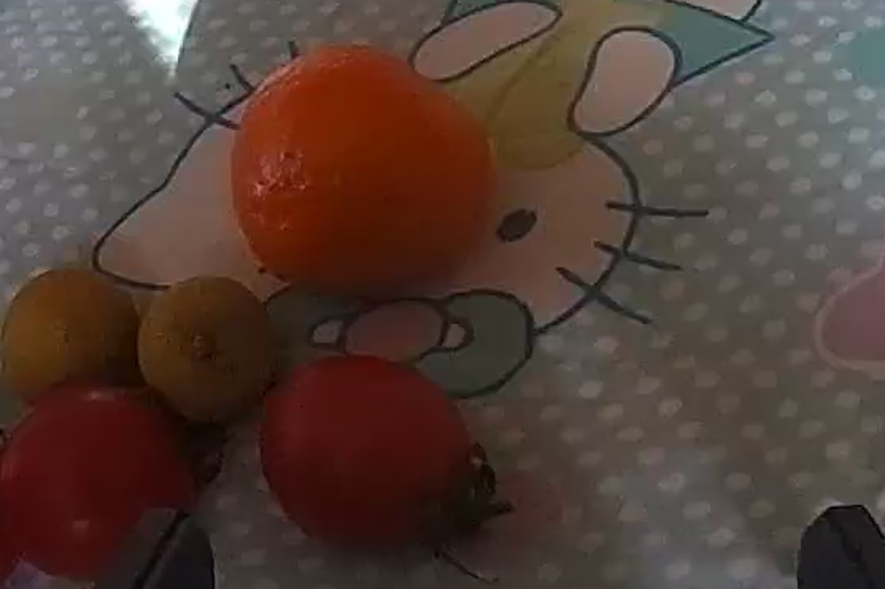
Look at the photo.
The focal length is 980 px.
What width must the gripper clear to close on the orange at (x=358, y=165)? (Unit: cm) ~4.2 centimeters
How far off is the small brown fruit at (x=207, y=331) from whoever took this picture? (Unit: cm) ~14.7 centimeters
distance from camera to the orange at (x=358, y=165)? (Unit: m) ~0.144 meters
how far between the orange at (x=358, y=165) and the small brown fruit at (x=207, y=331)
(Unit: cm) ~3.5 centimeters
